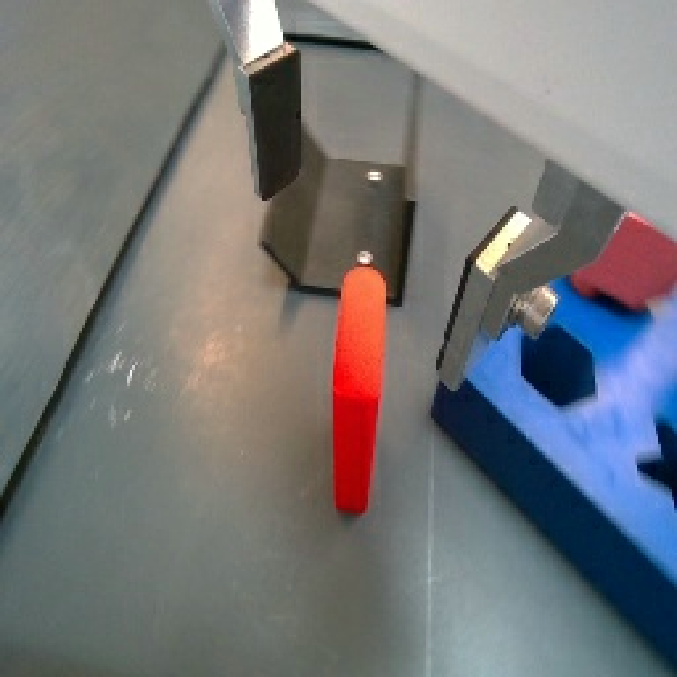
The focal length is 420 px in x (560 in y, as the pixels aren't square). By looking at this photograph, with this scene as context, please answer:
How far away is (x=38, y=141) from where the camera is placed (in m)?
0.302

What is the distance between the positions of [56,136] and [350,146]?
0.803 ft

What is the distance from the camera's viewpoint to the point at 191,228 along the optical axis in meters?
0.351

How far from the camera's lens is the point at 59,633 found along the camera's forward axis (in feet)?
0.709

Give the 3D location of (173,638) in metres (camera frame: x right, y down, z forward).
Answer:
(-0.082, 0.116, 0.214)

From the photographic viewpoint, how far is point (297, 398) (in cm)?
27.7

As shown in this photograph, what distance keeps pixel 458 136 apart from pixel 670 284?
230 millimetres

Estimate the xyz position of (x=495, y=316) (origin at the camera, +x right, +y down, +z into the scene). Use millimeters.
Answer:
(43, -5, 109)

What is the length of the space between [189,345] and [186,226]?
96mm

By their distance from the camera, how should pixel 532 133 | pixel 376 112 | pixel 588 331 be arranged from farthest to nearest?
pixel 376 112, pixel 588 331, pixel 532 133

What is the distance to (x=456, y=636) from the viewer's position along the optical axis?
21.3 cm

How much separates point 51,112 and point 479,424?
1.151 ft

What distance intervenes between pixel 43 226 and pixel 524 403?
0.326m

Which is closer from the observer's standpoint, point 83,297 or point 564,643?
point 564,643

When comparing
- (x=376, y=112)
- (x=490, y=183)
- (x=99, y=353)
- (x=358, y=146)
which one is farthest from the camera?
(x=376, y=112)

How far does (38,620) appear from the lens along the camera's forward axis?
21.9cm

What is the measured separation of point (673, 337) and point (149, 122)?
414 millimetres

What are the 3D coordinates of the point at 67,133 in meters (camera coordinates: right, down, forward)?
(-0.205, -0.121, 0.319)

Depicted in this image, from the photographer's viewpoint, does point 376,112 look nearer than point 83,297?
No

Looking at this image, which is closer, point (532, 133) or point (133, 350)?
point (532, 133)

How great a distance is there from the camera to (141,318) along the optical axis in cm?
30.9

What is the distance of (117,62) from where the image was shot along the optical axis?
36.7 centimetres

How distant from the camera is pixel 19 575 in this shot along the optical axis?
0.752 feet
